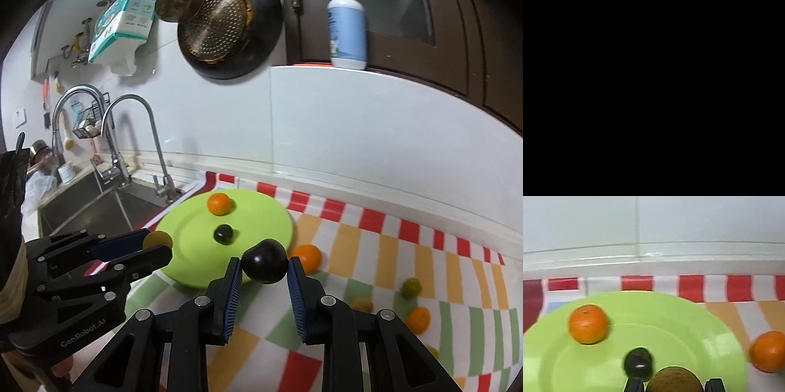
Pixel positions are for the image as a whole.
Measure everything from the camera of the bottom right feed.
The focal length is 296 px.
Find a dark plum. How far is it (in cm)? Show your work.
Location: (638, 361)
Endpoints: (623, 364), (653, 364)
Span in pixels = 653 - 623 = 30 px
True span: about 2.5 cm
Distance from the camera = focal length * true span / span in pixels = 296 * 2.5 / 30 = 24.7 cm
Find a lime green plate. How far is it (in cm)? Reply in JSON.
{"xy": [561, 370], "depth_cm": 25.9}
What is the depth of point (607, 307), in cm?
32.6
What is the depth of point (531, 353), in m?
0.259
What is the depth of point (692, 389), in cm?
11.6
